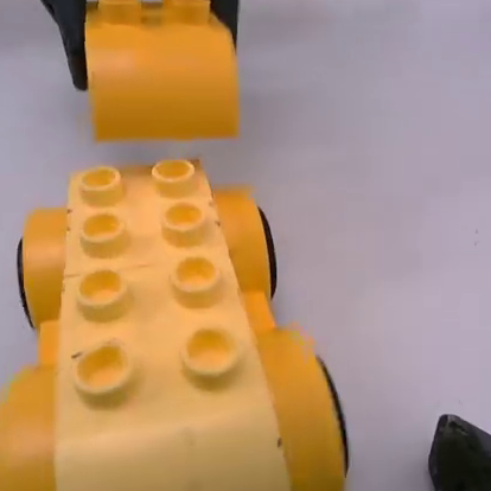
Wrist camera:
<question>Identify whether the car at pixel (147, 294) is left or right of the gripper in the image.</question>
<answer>Left.</answer>
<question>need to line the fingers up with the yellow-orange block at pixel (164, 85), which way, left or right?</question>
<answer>Left.</answer>
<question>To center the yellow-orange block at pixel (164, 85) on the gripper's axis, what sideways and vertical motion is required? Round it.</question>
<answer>1 cm to the left / 7 cm up.</answer>
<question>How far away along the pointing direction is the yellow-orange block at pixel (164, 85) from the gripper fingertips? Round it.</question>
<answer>Around 4 cm.</answer>
